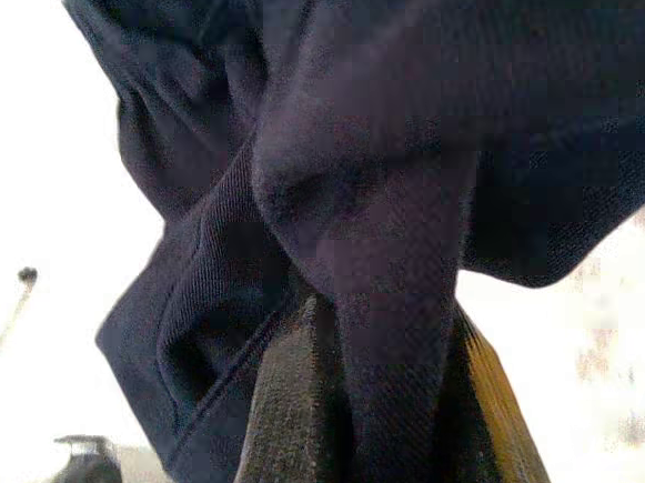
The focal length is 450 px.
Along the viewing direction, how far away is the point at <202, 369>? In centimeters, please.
9.9
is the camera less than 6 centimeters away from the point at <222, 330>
no
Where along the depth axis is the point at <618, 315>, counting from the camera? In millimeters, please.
664
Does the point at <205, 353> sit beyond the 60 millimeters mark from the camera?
yes
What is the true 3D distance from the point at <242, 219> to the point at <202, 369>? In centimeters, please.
3.4
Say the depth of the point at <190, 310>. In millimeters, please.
94
